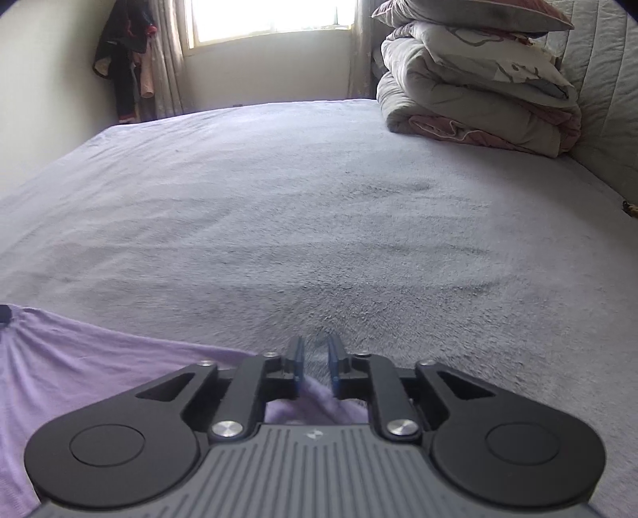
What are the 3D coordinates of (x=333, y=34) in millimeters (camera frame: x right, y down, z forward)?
(138, -1802, 1732)

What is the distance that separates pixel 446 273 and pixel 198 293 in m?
0.21

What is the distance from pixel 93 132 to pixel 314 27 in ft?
6.27

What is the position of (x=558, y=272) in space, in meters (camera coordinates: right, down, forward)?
(0.241, 0.002, 0.221)

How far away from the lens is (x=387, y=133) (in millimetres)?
622

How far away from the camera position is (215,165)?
0.50 meters

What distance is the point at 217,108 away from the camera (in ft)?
6.96

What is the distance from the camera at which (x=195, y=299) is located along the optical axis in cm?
22.3

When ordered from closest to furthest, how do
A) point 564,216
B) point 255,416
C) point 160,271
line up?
1. point 255,416
2. point 160,271
3. point 564,216

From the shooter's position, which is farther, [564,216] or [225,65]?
[225,65]

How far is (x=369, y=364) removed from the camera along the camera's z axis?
0.304 ft

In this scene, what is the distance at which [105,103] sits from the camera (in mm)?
1692

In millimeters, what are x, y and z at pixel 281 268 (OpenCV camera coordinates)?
(-28, -1, 249)

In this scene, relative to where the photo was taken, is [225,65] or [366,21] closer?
[366,21]

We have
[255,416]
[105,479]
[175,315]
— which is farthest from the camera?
[175,315]

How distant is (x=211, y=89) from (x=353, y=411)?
2604 mm

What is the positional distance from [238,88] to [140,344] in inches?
96.12

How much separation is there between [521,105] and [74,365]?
0.91 meters

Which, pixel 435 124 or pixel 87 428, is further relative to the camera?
pixel 435 124

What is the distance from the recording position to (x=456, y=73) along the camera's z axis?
0.48 m

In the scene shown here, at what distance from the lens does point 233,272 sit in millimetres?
250

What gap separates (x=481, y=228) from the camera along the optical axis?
287mm

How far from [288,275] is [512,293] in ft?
0.62
